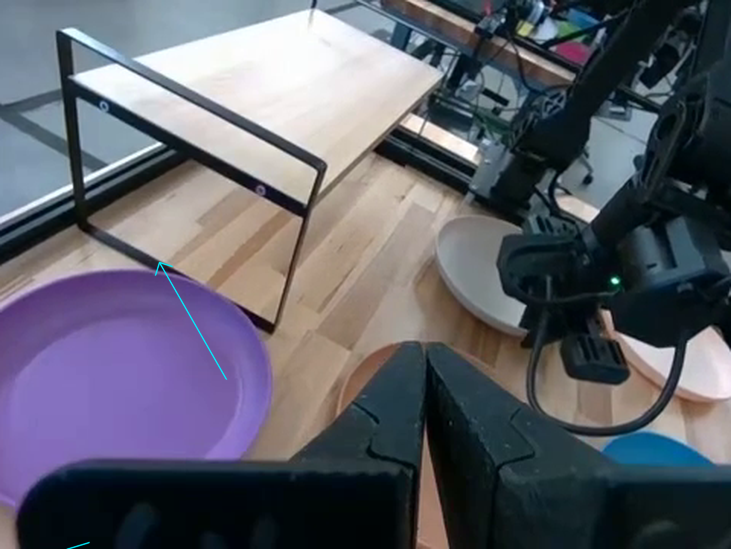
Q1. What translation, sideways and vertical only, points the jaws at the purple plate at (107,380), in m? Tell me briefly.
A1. 0.209 m left and 0.133 m down, roughly.

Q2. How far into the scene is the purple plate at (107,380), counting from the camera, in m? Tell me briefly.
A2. Its depth is about 0.351 m.

